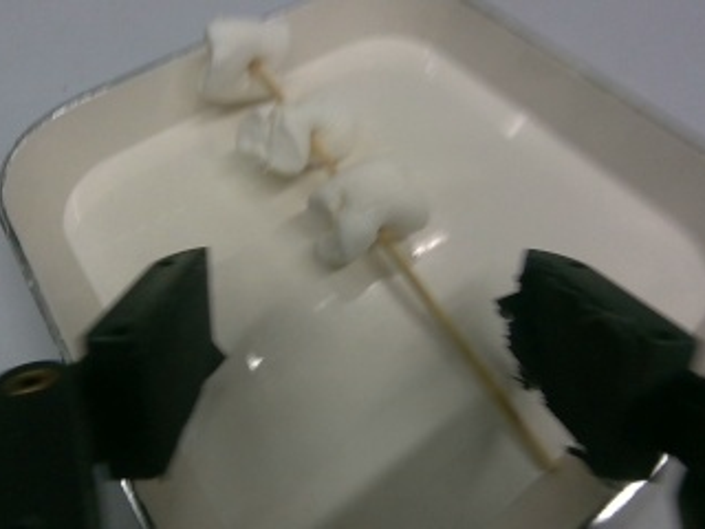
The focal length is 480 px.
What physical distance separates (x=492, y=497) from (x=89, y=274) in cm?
10.7

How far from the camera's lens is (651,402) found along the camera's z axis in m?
0.066

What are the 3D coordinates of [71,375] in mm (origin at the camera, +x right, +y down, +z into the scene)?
(-37, 15, 60)

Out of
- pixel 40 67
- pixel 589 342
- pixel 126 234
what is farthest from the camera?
pixel 40 67

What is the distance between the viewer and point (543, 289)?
0.274 feet

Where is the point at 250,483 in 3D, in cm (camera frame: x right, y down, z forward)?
(-2.1, 4.4, 9.5)

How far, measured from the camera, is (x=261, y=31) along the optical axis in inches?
5.36

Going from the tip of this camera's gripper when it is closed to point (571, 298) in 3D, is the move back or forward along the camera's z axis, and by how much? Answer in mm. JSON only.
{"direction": "back", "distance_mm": 36}

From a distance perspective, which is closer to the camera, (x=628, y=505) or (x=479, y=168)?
(x=628, y=505)

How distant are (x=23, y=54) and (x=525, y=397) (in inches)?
7.80

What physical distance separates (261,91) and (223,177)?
3.3 cm

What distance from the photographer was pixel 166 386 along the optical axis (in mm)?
67

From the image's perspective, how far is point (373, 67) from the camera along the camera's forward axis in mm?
162

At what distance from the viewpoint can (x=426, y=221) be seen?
12.5cm

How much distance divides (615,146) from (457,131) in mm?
43

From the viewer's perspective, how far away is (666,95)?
163mm

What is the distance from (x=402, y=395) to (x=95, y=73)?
0.149 metres

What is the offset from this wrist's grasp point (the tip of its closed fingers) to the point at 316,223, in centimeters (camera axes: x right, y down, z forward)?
(-1.2, -1.7, 1.5)

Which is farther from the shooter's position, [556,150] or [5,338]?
[556,150]

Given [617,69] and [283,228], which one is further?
[617,69]

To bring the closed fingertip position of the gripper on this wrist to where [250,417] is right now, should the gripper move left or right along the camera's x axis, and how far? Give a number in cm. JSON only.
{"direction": "left", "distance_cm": 2.4}

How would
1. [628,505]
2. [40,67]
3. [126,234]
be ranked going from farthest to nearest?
1. [40,67]
2. [126,234]
3. [628,505]

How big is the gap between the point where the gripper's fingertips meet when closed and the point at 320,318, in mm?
12

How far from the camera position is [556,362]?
0.082 meters

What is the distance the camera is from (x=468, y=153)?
0.470 feet

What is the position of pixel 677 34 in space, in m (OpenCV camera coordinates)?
(0.117, -0.083, 0.180)

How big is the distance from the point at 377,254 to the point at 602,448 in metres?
0.068
